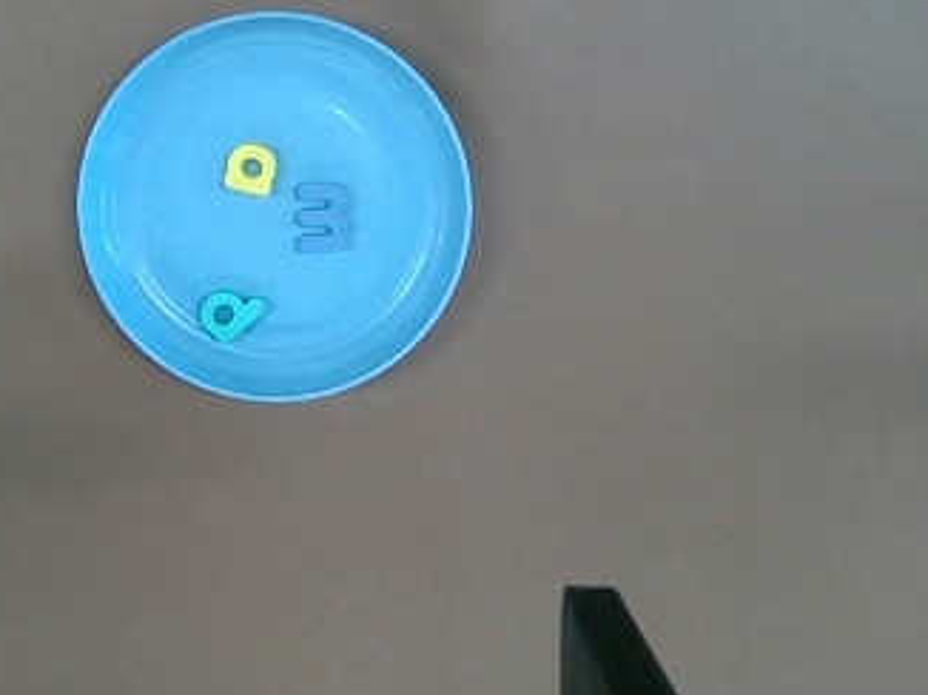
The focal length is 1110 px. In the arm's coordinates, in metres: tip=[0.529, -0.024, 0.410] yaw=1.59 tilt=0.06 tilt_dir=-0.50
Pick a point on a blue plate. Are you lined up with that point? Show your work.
Blue plate: pixel (274, 209)
Going straight down, the gripper lands at: (316, 200)
Offset right in the image: about -0.021 m
Offset up in the image: about -0.005 m
Image right, in the arm's axes = (cos(yaw), sin(yaw)) = (cos(1.59), sin(1.59)) = (-0.019, 1.000)
Image up, in the arm's axes = (-sin(yaw), cos(yaw)) = (-1.000, -0.019)
Move = offset right * image right + offset up * image up = -0.021 * (-0.019, 1.000) + (-0.005) * (-1.000, -0.019) = (0.005, -0.021) m
New position = tip + move = (0.529, -0.024) + (0.005, -0.021) = (0.534, -0.045) m
Distance to move = sqrt(0.005^2 + (-0.021)^2) = 0.022 m
Lined up (within 0.02 m)? 0.022 >= 0.02, so no
